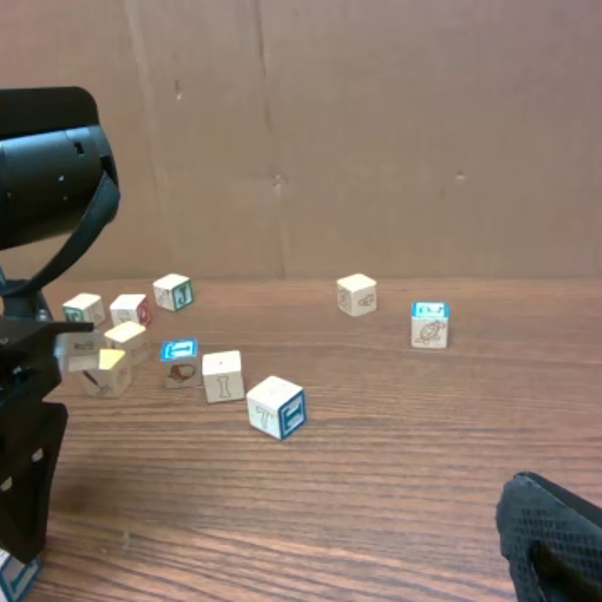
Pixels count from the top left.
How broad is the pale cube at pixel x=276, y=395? ~4.6 cm.
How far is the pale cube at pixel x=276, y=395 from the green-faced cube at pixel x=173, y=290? ~24.1 cm.
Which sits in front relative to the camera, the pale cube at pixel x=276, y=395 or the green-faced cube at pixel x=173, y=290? The pale cube.
